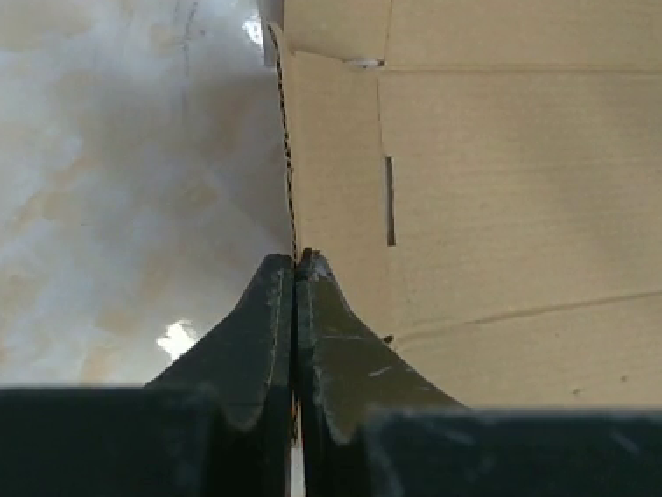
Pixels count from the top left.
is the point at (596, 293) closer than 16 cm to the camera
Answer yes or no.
no
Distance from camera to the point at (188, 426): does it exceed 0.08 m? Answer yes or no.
no
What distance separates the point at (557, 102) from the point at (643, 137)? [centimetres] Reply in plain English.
The point at (643, 137) lies at a distance from the point at (557, 102) of about 4.3 cm.
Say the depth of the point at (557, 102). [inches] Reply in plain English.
From the viewpoint of this photo, the point at (557, 102) is 10.0 in away.
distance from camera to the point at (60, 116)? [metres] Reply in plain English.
From the viewpoint of this photo, the point at (60, 116) is 0.192 m away.
